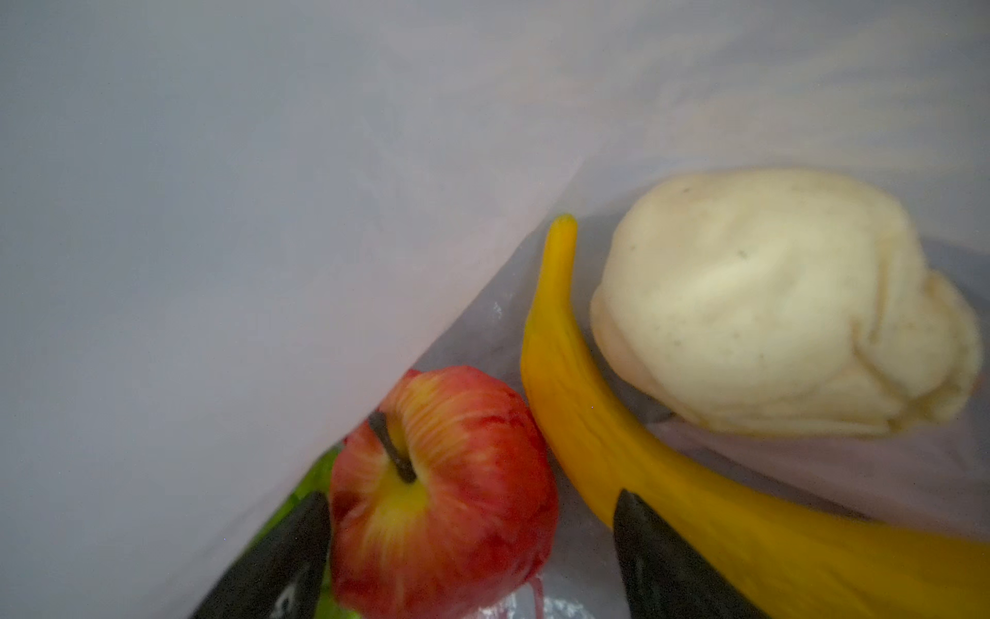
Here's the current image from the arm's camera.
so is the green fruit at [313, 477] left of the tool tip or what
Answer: yep
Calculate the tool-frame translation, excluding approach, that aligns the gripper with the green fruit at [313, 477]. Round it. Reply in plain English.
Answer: It's 7 cm left and 5 cm down in the gripper's frame.
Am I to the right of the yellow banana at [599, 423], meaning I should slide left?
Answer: nope
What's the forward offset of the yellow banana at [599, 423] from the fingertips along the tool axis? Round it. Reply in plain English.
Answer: That'd be 2 cm.
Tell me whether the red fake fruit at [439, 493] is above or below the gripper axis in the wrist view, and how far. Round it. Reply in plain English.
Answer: Approximately 1 cm up.
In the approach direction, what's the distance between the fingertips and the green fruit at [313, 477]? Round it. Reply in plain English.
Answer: Roughly 5 cm ahead of the tips.
